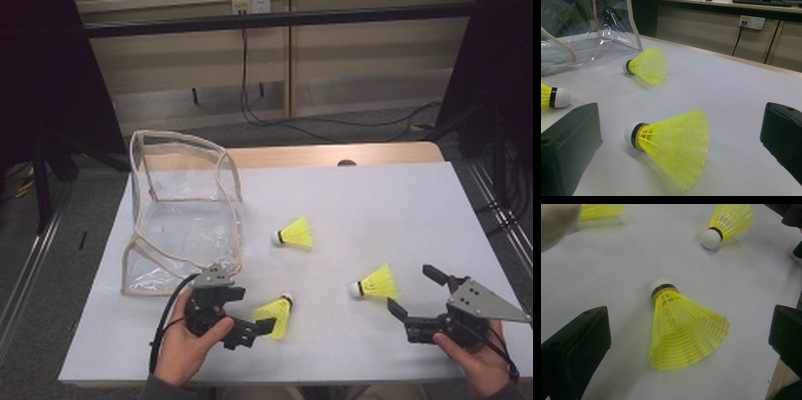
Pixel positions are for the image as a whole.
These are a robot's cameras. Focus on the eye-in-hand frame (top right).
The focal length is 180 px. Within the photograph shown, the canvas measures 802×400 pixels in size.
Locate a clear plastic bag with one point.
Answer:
(573, 37)

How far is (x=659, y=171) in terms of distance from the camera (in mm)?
163

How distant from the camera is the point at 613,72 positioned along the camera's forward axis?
13.44 inches

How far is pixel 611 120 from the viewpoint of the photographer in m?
0.220

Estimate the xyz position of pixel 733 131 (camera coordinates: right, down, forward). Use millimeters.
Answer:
(75, 41, 216)

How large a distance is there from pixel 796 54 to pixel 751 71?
1182mm

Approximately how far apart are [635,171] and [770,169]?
0.422 feet

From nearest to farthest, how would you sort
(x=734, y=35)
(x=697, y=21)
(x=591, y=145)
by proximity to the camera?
1. (x=591, y=145)
2. (x=734, y=35)
3. (x=697, y=21)

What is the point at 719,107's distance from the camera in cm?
26.1

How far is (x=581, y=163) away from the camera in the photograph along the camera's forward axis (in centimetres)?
6.4

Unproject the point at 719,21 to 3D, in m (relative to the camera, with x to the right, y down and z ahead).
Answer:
(0.399, -0.640, 1.496)

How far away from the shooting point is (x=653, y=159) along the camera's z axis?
15.0cm

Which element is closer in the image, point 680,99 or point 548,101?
point 548,101

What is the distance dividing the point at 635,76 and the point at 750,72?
239 millimetres

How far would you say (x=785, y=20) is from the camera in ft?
4.073

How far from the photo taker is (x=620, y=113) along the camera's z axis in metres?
0.234

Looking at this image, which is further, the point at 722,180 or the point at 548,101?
the point at 548,101

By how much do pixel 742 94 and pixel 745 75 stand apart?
0.268 ft
